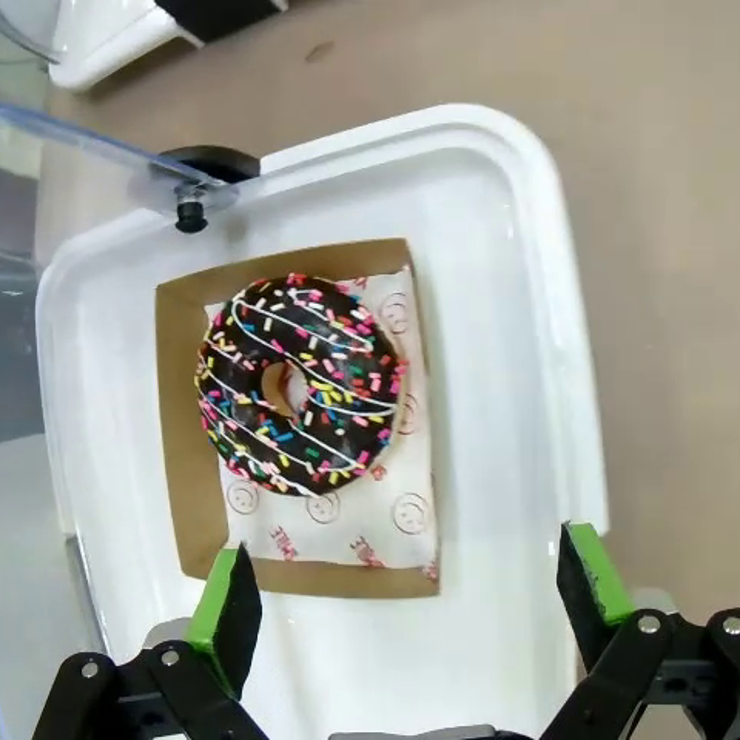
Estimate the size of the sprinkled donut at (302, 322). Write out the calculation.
Real span ≈ 8.9 cm
Edge pixels: (274, 489), (321, 280)
Span in pixels = √((321 − 274)² + (489 − 280)²) = 214 px
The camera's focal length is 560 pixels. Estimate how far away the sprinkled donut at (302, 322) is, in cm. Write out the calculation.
Distance from the camera = focal length × real span / span in pixels = 560 × 8.9 / 214 = 23.3 cm
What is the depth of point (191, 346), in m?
0.264
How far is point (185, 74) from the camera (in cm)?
28.8
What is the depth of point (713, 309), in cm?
20.6
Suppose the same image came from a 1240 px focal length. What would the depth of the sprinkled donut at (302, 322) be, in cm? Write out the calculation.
Distance from the camera = focal length × real span / span in pixels = 1240 × 8.9 / 214 = 51.6 cm
